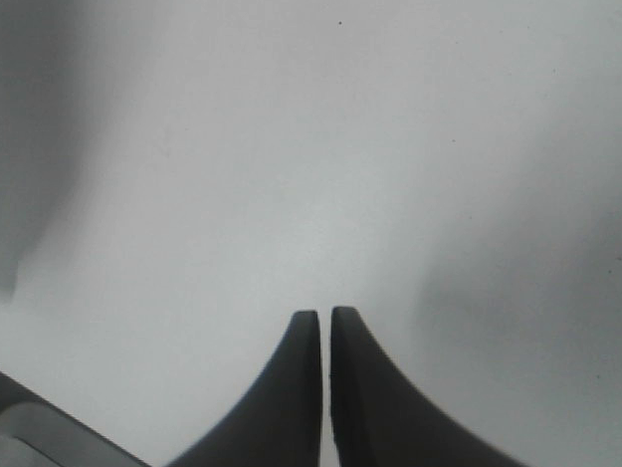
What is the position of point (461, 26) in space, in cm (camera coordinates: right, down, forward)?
(5.8, -7.9, 18.9)

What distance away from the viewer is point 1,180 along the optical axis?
25.5 centimetres

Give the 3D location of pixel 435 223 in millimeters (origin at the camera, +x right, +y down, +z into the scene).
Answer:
(48, -4, 193)

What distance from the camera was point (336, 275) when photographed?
0.668ft

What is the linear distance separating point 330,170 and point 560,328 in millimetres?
104

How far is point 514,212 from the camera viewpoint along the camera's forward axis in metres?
0.19

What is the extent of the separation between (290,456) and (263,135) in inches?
6.48

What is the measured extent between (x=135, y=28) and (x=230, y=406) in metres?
0.18

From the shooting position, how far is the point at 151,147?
0.23 meters

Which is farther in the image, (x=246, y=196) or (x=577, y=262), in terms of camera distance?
(x=246, y=196)

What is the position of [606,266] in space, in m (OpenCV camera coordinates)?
(0.105, 0.012, 0.179)

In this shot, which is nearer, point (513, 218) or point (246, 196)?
point (513, 218)

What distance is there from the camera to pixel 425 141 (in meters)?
0.19

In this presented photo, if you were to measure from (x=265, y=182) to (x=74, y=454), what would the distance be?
165 millimetres

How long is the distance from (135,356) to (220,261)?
0.06 metres

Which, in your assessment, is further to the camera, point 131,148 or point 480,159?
point 131,148

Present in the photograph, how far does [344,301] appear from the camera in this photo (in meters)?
0.20

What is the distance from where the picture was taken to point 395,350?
0.20 m

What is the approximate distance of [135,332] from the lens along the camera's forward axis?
23.4 centimetres

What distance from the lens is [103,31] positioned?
238mm
